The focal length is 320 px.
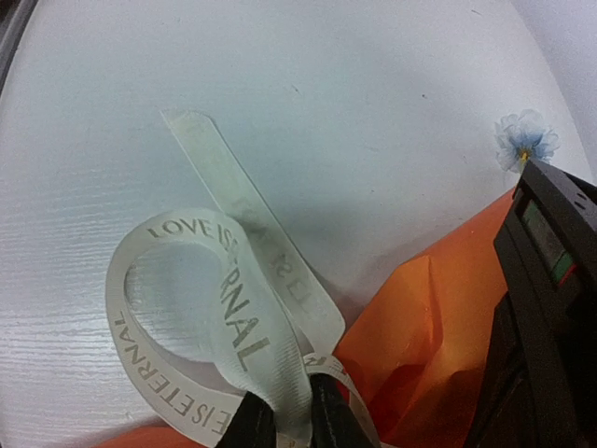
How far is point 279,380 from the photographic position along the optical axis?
76mm

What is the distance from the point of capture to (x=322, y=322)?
0.17 meters

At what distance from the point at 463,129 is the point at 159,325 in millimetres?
279

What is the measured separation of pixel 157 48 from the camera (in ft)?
0.61

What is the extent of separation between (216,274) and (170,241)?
30mm

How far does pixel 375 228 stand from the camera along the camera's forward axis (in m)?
0.20

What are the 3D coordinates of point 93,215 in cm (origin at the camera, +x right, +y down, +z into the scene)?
(-10.8, -0.5, 15.3)

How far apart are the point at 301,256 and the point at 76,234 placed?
0.13m

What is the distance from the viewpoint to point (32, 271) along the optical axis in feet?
0.45

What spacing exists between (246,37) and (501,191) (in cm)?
25.2

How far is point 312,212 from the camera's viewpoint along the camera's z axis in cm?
19.0

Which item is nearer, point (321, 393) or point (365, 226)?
point (321, 393)

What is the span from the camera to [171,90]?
18.2cm

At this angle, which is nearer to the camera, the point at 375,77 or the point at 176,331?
the point at 176,331

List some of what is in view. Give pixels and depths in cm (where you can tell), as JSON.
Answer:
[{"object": "lettered ribbon", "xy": [116, 291], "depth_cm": 14.5}, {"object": "loose pale blue bloom", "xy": [524, 140]}, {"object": "paper", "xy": [438, 317]}]

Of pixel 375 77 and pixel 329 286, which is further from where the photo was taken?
pixel 375 77

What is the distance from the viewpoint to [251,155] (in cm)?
18.7

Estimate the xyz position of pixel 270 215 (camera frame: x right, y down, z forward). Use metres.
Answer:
(-0.012, -0.005, 0.182)
